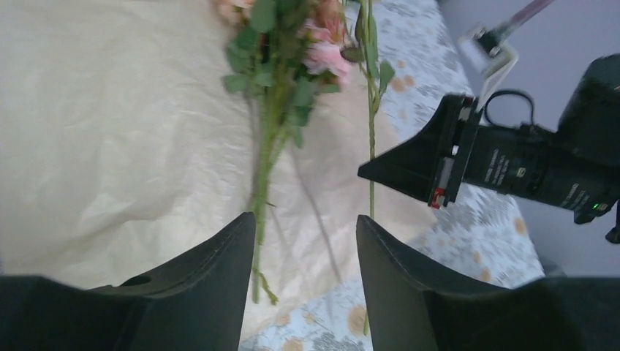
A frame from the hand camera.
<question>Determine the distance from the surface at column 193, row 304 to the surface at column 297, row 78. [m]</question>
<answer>About 0.409m.</answer>
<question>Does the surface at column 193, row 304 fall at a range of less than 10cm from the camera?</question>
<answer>Yep.</answer>
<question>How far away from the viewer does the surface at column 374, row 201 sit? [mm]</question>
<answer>About 508mm.</answer>
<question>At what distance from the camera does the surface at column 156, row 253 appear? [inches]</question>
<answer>About 13.5in.</answer>
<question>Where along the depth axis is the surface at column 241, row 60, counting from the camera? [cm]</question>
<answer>About 44.3cm.</answer>
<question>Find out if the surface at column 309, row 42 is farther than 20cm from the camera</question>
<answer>Yep.</answer>
